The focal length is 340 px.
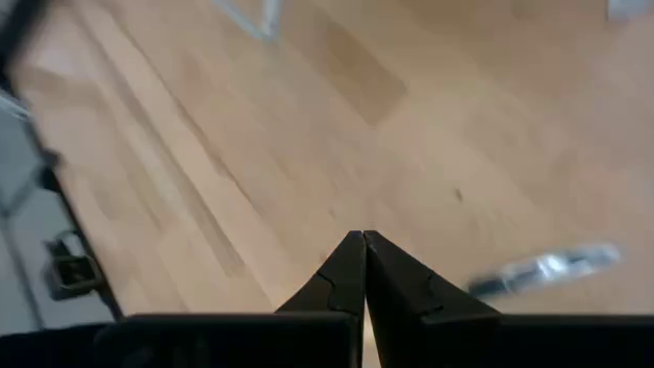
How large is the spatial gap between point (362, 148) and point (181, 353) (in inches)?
11.15

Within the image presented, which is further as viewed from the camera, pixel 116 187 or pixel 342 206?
pixel 116 187

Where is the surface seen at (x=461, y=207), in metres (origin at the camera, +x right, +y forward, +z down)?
(0.108, 0.267, 0.019)

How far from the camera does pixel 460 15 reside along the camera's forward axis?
0.285 metres

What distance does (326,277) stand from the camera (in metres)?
0.072

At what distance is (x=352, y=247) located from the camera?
90 mm

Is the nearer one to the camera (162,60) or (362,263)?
(362,263)

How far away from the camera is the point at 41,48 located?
1.903 ft

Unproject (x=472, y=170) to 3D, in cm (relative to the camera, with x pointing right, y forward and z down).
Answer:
(11.6, 26.7, -1.1)

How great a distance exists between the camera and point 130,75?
1.530ft

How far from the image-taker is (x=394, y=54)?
1.004 feet

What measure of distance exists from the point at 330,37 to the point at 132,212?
13.02 inches

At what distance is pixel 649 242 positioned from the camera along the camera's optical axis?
216 mm

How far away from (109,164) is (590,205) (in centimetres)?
54.2

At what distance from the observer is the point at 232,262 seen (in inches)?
14.12

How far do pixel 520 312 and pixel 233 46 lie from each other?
15.21 inches

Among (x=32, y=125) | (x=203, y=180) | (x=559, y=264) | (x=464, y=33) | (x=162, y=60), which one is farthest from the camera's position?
(x=32, y=125)

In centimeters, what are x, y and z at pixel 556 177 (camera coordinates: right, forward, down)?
(16.8, 24.2, -0.5)

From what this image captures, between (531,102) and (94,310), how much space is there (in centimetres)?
57.2

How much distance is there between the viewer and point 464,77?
27.7 centimetres

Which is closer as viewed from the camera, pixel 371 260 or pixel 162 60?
pixel 371 260

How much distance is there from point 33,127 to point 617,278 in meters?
0.786

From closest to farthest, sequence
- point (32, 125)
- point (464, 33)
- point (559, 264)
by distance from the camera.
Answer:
point (559, 264) < point (464, 33) < point (32, 125)
